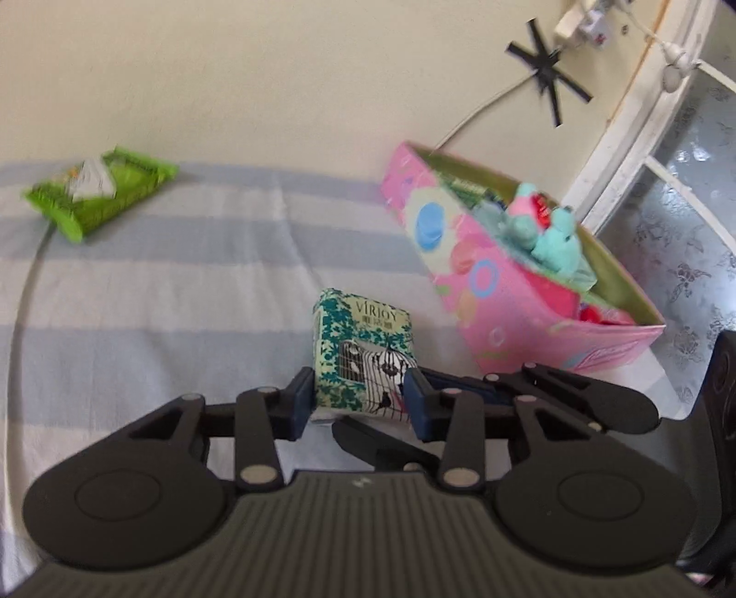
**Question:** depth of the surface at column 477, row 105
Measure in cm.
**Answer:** Estimated at 39.8 cm.

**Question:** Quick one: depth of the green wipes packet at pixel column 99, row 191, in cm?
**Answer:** 20.2 cm.

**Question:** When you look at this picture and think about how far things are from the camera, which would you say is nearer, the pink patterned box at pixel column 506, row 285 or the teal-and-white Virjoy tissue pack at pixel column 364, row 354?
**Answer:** The nearer one is the teal-and-white Virjoy tissue pack.

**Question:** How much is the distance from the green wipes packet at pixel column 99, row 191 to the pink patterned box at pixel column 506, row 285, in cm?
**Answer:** Estimated: 31.2 cm.

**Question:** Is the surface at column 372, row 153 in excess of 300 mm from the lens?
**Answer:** Yes

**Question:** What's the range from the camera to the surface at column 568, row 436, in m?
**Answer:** Estimated at 0.076 m.

